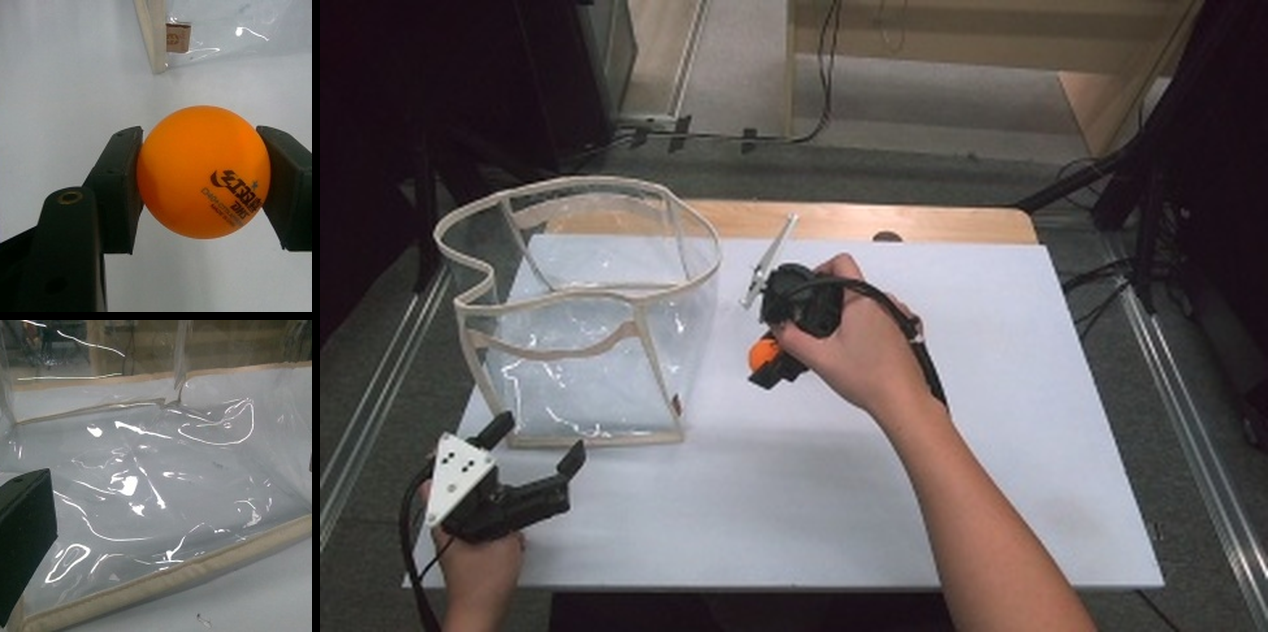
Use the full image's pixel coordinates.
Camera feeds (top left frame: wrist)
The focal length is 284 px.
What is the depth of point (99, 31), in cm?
26.2
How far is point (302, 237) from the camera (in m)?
0.08
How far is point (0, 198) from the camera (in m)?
0.25
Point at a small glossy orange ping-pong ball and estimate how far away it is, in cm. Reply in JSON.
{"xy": [203, 173], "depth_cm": 8.3}
